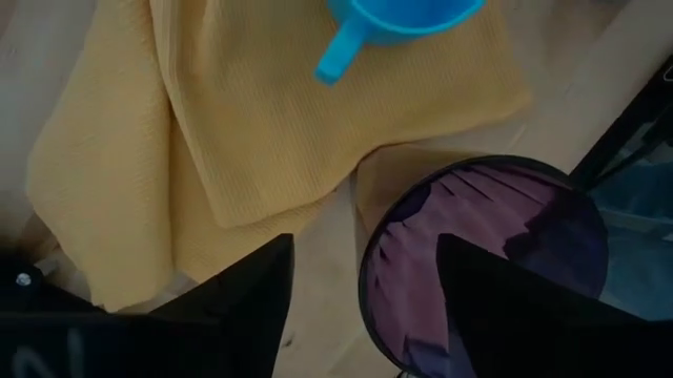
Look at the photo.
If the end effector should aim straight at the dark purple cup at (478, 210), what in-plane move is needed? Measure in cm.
Right: 4.5 centimetres, then up: 0.3 centimetres.

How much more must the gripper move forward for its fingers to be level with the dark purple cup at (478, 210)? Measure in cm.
About 2.6 centimetres.

